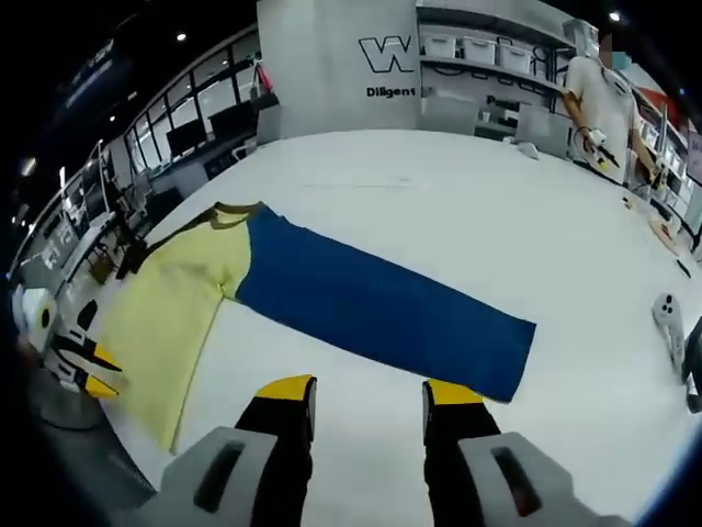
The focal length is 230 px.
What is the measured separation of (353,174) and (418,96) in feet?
7.351

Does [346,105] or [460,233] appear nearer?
[460,233]

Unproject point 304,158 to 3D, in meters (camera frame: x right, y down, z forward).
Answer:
(-0.181, -0.351, 0.620)

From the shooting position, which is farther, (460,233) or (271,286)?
(460,233)

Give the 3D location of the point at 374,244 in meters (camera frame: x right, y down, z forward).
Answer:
(0.013, -0.039, 0.294)

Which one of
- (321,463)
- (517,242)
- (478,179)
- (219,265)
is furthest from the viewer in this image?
(478,179)

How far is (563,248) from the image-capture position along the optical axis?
25.8cm

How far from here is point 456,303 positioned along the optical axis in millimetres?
217

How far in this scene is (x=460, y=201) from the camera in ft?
1.181

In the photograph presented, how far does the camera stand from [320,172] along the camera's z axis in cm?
50.5

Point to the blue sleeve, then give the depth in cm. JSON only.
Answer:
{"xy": [384, 306], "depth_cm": 22.2}

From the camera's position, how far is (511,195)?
37.4 cm

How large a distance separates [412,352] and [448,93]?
2.218 meters

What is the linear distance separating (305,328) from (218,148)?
2.354 metres

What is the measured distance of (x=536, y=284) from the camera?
0.723 feet

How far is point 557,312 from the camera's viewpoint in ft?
0.623

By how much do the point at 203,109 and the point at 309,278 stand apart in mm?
4661

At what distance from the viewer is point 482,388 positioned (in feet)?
0.508

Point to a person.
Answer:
[604,99]
